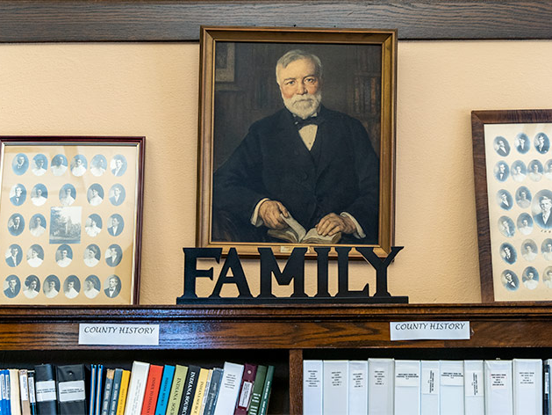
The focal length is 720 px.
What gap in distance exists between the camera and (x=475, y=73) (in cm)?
238

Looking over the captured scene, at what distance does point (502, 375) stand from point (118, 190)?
127 cm

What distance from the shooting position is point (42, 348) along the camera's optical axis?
1845 mm

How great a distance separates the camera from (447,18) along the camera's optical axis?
2.40 metres

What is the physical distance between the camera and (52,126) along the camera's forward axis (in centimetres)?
237

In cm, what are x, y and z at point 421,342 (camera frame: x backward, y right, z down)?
(-184, 37, 34)

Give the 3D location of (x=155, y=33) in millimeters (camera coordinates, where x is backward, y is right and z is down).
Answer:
(-2408, -399, -576)

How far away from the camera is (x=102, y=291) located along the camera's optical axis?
2.22 metres

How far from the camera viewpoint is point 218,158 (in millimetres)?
2303

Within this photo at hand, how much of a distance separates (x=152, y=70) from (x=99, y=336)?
0.96 meters

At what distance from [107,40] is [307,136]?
743 mm

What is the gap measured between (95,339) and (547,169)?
1.47 m

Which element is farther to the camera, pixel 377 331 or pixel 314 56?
pixel 314 56

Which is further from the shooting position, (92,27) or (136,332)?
(92,27)

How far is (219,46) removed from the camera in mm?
2348

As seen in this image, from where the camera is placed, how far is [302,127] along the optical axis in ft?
7.63

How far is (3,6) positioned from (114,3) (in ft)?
1.22

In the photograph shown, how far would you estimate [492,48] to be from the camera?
2393 millimetres

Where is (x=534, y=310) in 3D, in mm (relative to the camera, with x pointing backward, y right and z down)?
(-1834, 659, 263)

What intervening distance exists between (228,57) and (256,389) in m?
1.06

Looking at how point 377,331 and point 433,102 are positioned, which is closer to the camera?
point 377,331
